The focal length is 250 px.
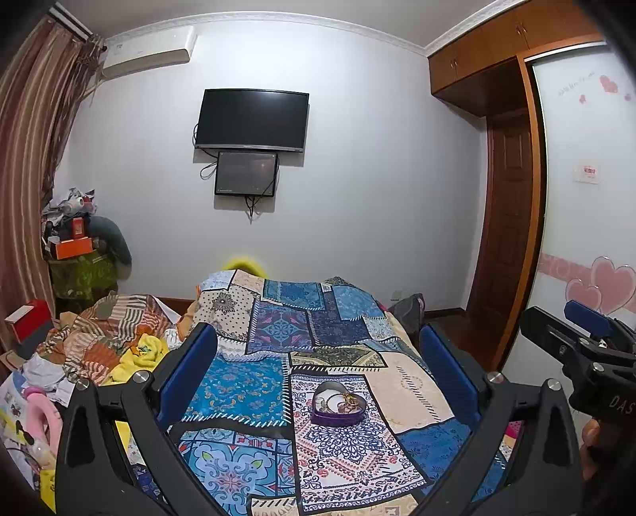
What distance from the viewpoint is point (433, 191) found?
1795mm

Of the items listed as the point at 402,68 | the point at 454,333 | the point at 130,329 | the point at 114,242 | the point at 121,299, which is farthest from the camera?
the point at 454,333

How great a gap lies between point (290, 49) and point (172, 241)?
165.3cm

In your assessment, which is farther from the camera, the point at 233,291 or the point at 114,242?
the point at 114,242

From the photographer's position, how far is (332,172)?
1605 millimetres

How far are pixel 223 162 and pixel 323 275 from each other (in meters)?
1.044

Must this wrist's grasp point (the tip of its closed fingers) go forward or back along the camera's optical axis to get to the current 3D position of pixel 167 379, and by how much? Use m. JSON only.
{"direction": "back", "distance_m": 0.061}

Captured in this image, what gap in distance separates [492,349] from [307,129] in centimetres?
217.8

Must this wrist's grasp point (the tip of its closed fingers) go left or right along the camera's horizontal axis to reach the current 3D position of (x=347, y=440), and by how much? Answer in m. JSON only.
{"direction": "right", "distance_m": 0.046}

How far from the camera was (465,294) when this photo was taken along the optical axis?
2.105m

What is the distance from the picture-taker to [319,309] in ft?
3.117

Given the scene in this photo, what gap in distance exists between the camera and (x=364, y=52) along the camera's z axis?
1.415 m

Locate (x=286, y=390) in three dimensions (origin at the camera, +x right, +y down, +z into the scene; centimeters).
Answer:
(-6.4, 26.3, 42.2)

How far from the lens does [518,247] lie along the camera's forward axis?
1444 mm

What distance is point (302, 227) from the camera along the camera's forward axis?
1.654m

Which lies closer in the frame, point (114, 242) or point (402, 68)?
point (114, 242)

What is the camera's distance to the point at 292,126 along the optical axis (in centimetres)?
141.6

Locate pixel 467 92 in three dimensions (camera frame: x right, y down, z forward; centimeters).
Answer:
(119.0, -130.3, 135.2)

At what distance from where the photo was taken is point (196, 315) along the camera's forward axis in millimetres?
738

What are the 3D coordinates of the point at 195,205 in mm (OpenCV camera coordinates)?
(-823, -336, 1468)

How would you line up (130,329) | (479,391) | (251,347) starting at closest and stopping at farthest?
(479,391), (251,347), (130,329)

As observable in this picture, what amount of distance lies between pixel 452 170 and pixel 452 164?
54 millimetres

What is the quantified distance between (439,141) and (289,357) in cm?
198.4

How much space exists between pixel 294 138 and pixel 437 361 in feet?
5.177

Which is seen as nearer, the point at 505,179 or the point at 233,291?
the point at 233,291

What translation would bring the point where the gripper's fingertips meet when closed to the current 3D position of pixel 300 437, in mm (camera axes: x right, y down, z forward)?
(-30, 266, 192)

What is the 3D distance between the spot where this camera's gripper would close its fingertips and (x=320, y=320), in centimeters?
77.0
